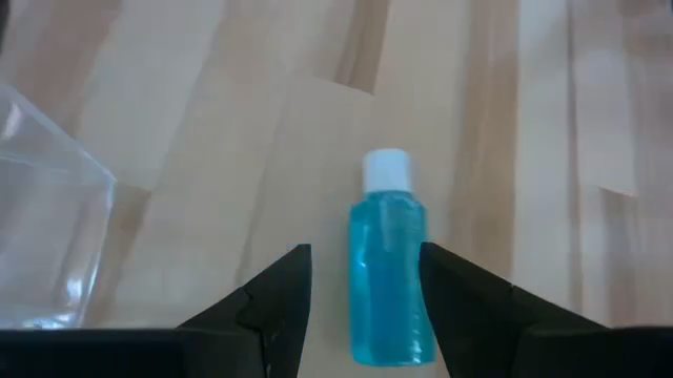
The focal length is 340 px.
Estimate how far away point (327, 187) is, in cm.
16.3
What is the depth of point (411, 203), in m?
0.15
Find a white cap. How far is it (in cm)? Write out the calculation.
Pixel: (386, 164)
Endpoints: (364, 171), (410, 170)
Size in the image = sqrt((410 - 364)**2 + (171 - 170)**2) = 46 px
True size ~ 2.1 cm
Depth = focal length * true size / size in the image = 340 * 2.1 / 46 = 15.5 cm
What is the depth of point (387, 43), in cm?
19.6
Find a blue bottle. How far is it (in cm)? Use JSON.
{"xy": [391, 329], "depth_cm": 12.9}
